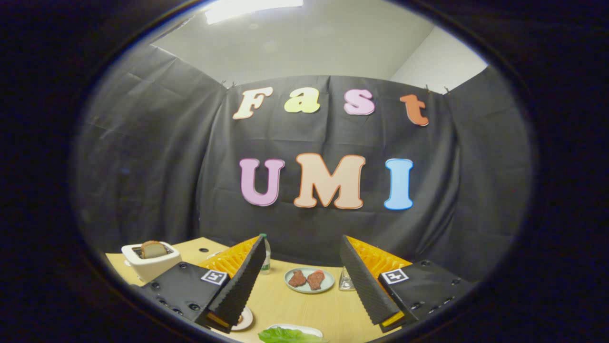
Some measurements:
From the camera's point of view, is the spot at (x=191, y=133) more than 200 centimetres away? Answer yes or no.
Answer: no
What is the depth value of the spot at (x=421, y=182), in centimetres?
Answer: about 65.1 centimetres
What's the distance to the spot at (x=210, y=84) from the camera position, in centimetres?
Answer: about 87.0 centimetres
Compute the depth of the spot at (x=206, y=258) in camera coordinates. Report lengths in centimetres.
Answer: about 51.4 centimetres
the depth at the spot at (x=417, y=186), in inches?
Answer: about 25.7 inches
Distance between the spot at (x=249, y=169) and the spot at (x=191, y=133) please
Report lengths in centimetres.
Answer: about 55.8 centimetres
